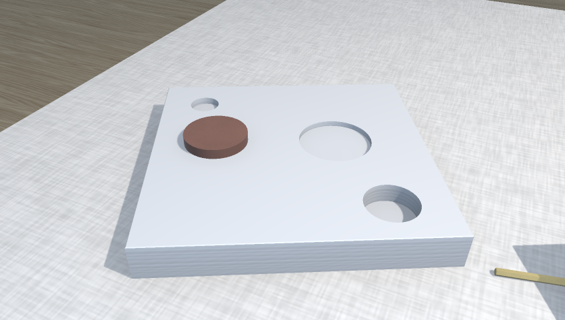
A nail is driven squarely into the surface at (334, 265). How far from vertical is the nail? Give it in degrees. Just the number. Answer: 90
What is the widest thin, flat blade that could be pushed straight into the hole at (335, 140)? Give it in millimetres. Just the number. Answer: 51
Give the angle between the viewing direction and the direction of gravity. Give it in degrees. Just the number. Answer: 55
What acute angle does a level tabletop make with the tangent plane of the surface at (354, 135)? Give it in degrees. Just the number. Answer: 0
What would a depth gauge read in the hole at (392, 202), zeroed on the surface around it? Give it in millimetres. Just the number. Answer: 13
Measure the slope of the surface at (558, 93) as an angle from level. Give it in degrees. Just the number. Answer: 0
